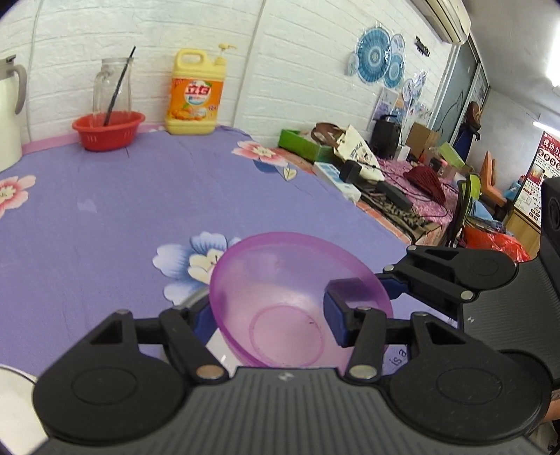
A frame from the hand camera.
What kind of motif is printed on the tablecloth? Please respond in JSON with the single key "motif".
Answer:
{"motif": "flowers"}
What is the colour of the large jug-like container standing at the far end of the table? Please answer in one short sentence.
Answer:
The container is yellow.
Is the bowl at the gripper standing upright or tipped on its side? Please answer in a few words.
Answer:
Tipped on its side.
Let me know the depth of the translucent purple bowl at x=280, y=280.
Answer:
approx. 16.3 cm
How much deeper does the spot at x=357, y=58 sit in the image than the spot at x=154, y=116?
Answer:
approx. 33.0 cm
